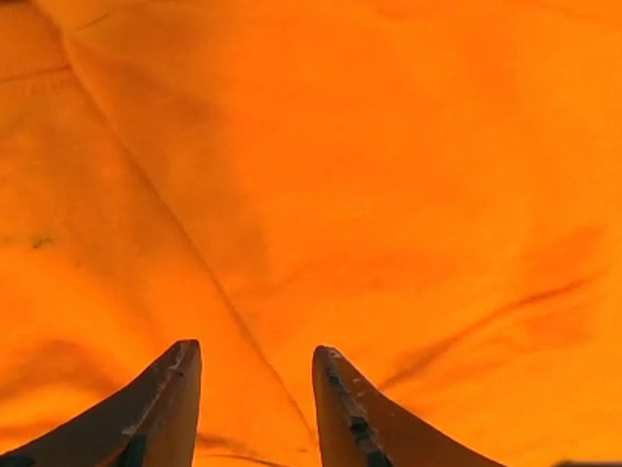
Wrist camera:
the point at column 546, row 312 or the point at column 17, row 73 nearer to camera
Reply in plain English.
That's the point at column 17, row 73.
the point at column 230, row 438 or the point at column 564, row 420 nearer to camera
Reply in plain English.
That's the point at column 230, row 438.
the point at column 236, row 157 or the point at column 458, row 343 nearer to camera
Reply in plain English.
That's the point at column 236, row 157.
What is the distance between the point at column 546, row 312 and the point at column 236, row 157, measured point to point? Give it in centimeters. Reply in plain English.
Around 12.7 centimeters.
